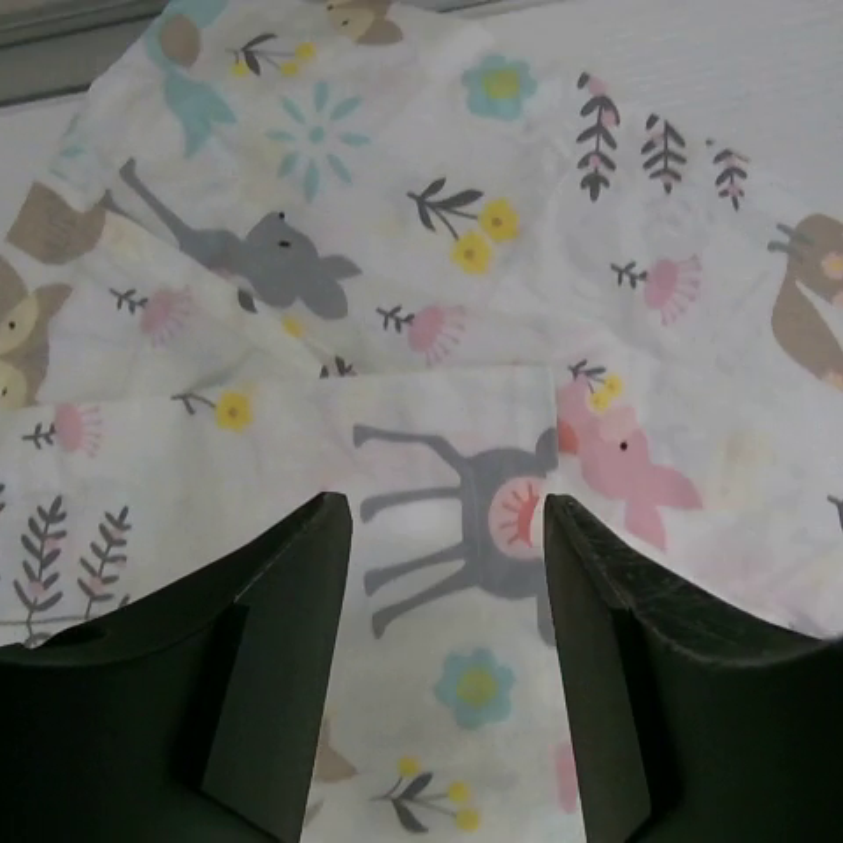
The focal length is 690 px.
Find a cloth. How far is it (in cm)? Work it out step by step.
Position in the image: (364, 250)
Endpoints: (329, 703), (650, 104)
Span in the image = √((650 − 329)² + (703 − 104)²) = 680 px
Physical span ≈ 23.3 cm
Distance from the camera = focal length × physical span / span in the image = 690 × 23.3 / 680 = 23.6 cm
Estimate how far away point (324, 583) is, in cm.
13.1
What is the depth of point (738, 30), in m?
0.233
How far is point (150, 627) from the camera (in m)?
0.077
